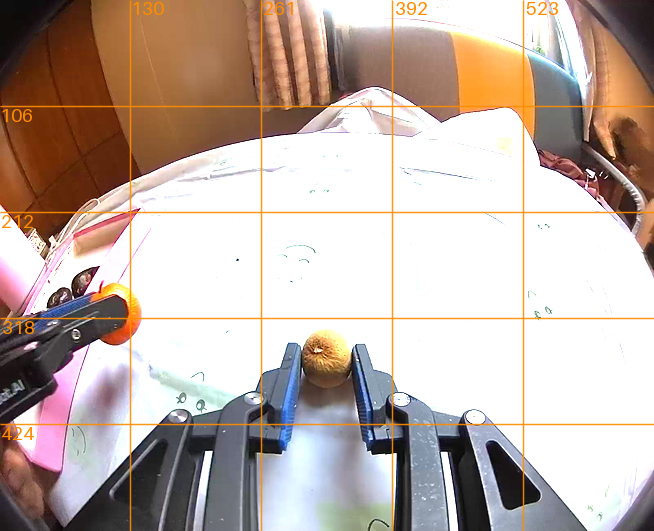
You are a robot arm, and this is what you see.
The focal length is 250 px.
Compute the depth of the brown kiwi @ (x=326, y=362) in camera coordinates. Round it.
11 centimetres
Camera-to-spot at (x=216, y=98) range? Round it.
91 centimetres
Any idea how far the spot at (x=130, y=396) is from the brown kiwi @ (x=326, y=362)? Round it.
14 centimetres
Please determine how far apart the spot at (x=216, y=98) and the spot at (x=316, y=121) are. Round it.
79 centimetres
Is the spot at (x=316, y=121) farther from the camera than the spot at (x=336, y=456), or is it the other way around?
the spot at (x=316, y=121)
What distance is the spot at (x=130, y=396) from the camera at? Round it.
12 centimetres
